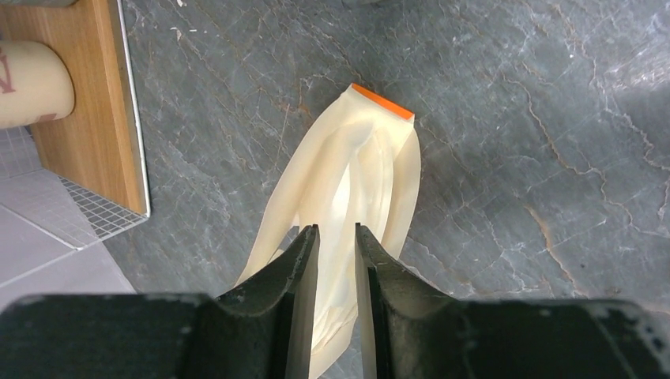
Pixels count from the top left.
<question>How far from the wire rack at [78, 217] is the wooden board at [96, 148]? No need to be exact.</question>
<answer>About 161 millimeters, straight-line.</answer>
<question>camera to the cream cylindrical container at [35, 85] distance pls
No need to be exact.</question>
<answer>319 millimeters from the camera.</answer>
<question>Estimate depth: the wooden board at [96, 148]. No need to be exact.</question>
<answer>Close to 374 millimeters.</answer>
